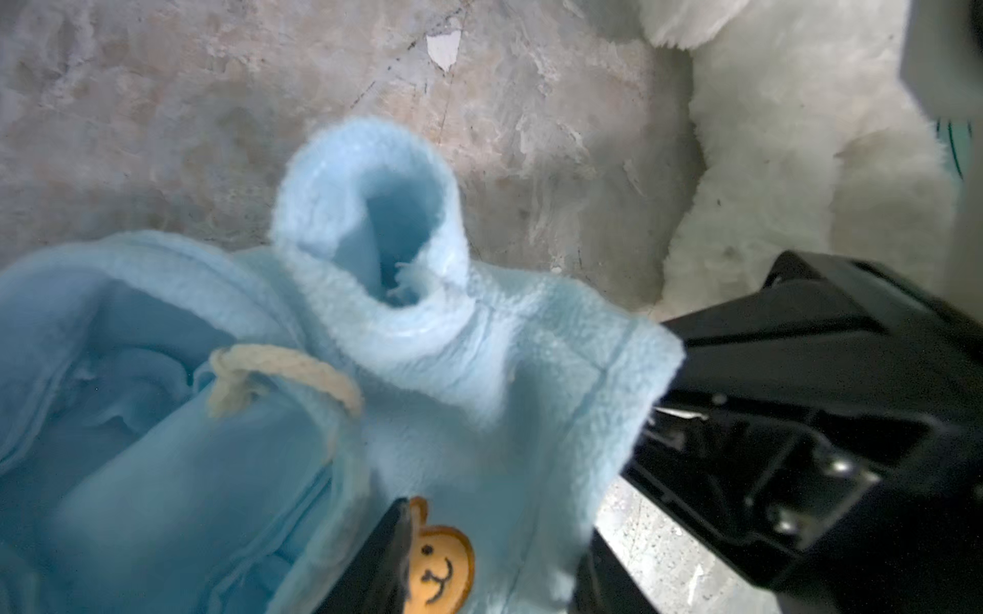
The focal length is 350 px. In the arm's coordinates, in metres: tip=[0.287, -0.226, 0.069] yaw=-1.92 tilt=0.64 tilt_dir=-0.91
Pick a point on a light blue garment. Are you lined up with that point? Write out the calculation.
Light blue garment: at (172, 510)
Going straight down, the gripper lands at: (428, 448)
Offset right in the image ≈ -0.081 m
Offset up in the image ≈ -0.001 m
Image right, in the arm's axes = (cos(yaw), sin(yaw)) = (cos(-1.92), sin(-1.92)) = (-0.342, -0.940)
Image up, in the arm's axes = (-sin(yaw), cos(yaw)) = (0.940, -0.342)
Move = offset right × image right + offset up × image up = -0.081 × (-0.342, -0.940) + (-0.001) × (0.940, -0.342) = (0.027, 0.076) m
New position = tip + move = (0.287, -0.226) + (0.027, 0.076) = (0.314, -0.150) m
Length of the move = √(0.027² + 0.076²) = 0.081 m
Lined up (within 0.02 m)? 0.081 ≥ 0.02, so no
